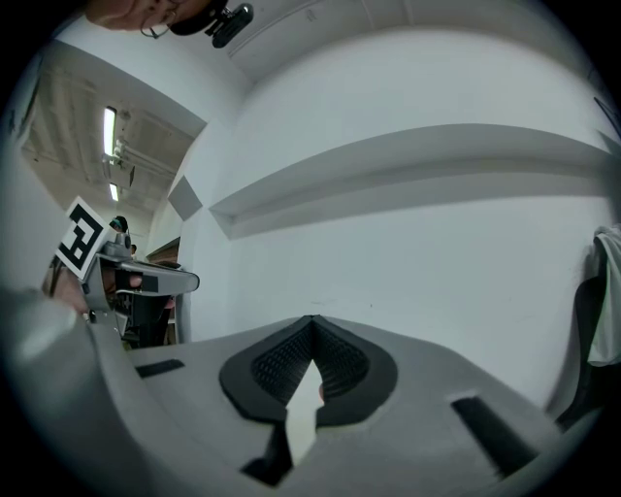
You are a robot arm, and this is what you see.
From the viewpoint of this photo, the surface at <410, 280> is 36 cm away.
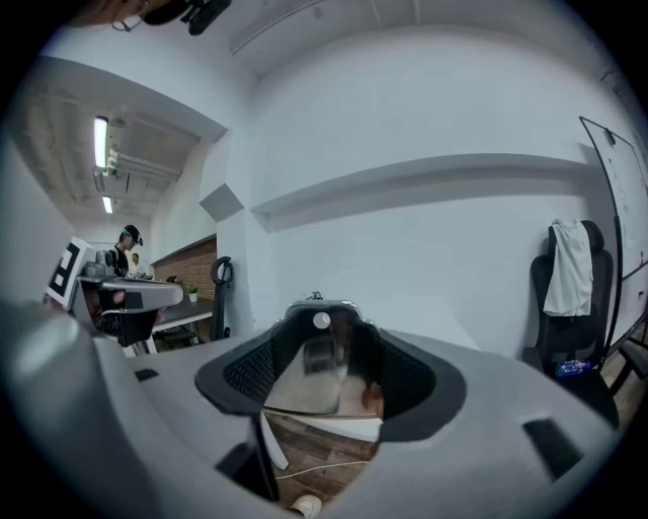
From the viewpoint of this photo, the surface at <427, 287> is 66 cm away.
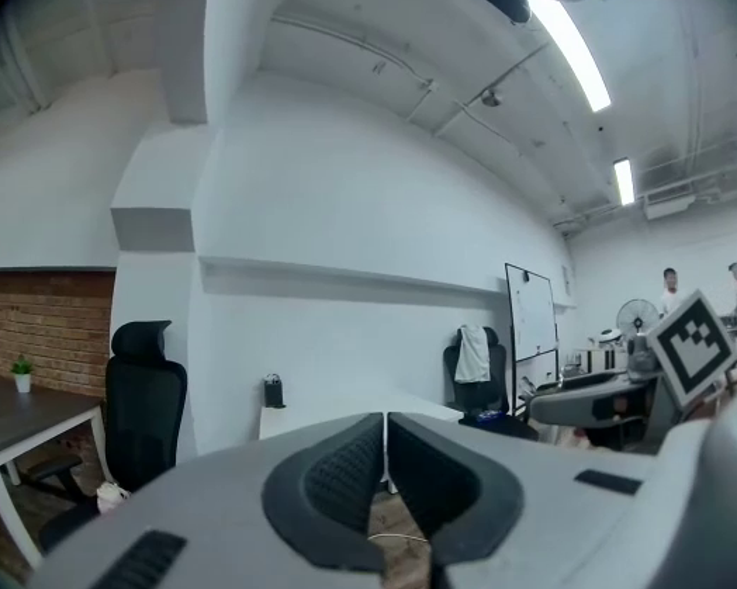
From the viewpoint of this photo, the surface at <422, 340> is 152 cm away.
